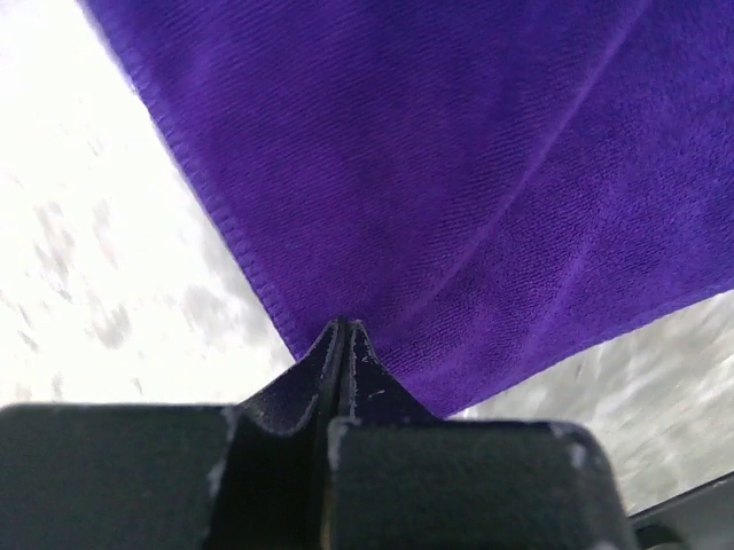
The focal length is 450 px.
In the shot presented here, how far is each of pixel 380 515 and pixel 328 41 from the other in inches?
4.21

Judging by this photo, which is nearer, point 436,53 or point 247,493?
point 247,493

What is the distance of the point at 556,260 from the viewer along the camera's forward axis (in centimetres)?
14.0

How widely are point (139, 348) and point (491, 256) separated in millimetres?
121

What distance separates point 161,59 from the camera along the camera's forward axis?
0.11 meters

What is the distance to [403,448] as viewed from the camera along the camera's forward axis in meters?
0.03

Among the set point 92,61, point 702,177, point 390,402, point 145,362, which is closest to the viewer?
point 390,402

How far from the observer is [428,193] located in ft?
0.43

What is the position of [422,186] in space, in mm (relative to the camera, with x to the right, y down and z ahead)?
(16, -26, 129)

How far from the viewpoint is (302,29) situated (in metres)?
0.10

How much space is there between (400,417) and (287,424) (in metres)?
0.02

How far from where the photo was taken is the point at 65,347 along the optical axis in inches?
5.91

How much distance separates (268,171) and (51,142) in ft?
0.18

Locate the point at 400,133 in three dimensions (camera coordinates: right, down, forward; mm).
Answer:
(10, -39, 121)

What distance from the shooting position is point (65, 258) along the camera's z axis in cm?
13.3

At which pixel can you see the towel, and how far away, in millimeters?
[459,172], 127 millimeters

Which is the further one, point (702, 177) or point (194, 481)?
point (702, 177)

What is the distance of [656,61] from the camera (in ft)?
0.38
